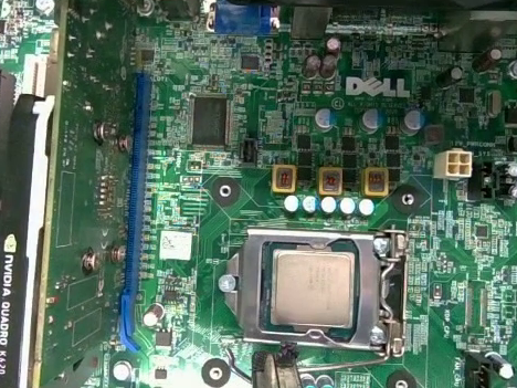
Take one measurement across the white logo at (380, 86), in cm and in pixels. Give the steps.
Real span ~ 2.4 cm
Edge pixels: (346, 85), (404, 87)
Span in pixels = sqrt((404 - 346)**2 + (87 - 85)**2) = 58 px
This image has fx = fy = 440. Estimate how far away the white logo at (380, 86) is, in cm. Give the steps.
Depth = focal length * real span / span in pixels = 440 * 2.4 / 58 = 18.2 cm
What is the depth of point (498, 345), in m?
0.174
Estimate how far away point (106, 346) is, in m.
0.182
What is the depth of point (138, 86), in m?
0.176
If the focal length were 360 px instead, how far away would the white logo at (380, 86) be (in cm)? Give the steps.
Depth = focal length * real span / span in pixels = 360 * 2.4 / 58 = 14.9 cm
